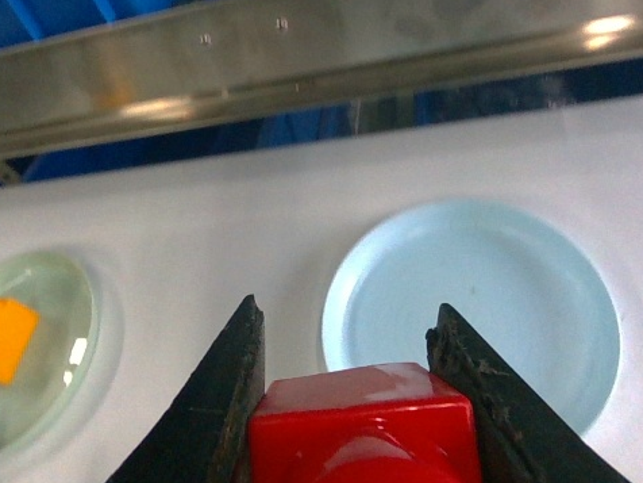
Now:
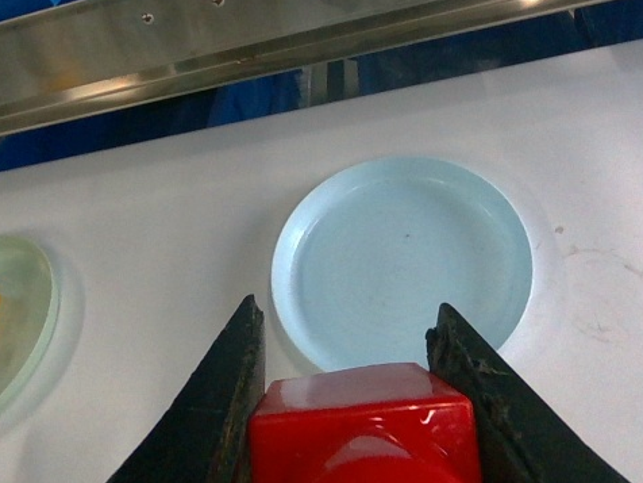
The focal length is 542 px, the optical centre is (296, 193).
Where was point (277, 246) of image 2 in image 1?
[330, 289]
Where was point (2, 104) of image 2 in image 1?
[51, 120]
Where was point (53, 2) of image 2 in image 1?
[106, 18]
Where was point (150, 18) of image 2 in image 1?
[208, 40]
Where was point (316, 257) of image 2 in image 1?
[370, 305]
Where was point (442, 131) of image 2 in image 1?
[515, 173]
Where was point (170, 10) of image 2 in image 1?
[230, 33]
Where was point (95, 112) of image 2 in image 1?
[145, 133]
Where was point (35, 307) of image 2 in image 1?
[74, 330]
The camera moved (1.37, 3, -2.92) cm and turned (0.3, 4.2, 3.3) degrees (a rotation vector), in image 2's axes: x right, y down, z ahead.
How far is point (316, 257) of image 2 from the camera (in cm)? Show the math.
In image 1: (370, 305)
Lens distortion: small
Corrected for the turn = (370, 305) rotated by (-0.3, -4.2, -3.3) degrees = (336, 304)
Parallax in y = 304 - 257 = 47 px
Pixels from centre = 304 - 193 = 111 px
Depth = (focal length * move down - pixels from centre * move ahead) / parallax = (542 * 3 - 111 * (-2.92)) / 47 = (1626 - (-324.12)) / 47 = 1950.12 / 47 = 41.5 cm
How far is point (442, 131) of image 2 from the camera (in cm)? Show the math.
In image 1: (515, 173)
Lens distortion: small
Corrected for the turn = (515, 173) rotated by (-0.3, -4.2, -3.3) degrees = (469, 165)
Parallax in y = 165 - 131 = 34 px
Pixels from centre = 165 - 193 = -28 px
Depth = (focal length * move down - pixels from centre * move ahead) / parallax = (542 * 3 - (-28) * (-2.92)) / 34 = (1626 - 81.76) / 34 = 1544.24 / 34 = 45.4 cm
